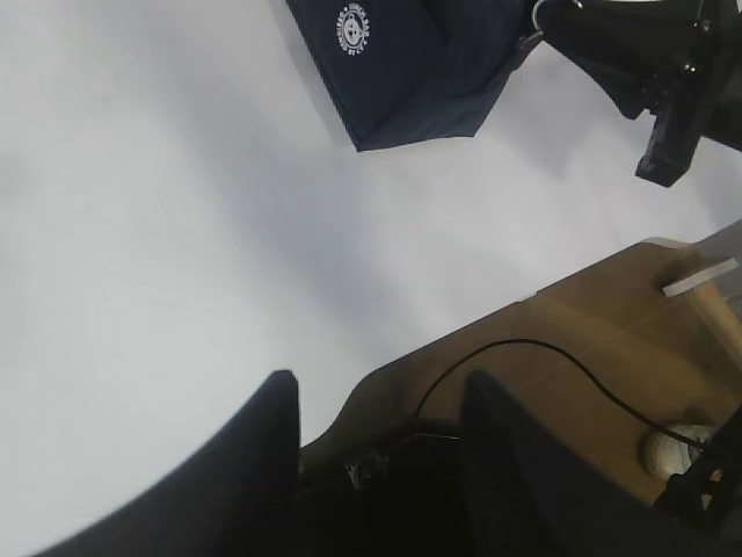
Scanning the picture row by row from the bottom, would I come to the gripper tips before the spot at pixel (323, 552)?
No.
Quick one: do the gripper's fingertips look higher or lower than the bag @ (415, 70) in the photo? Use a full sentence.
In the photo, the gripper's fingertips appear lower than the bag @ (415, 70).
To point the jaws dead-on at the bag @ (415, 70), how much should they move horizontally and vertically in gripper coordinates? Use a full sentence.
Aligning the claw with the bag @ (415, 70) in gripper coordinates takes 0.026 meters right and 0.053 meters up.
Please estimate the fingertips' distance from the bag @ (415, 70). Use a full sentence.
The gap between the jaw tips and the bag @ (415, 70) is about 0.316 meters.
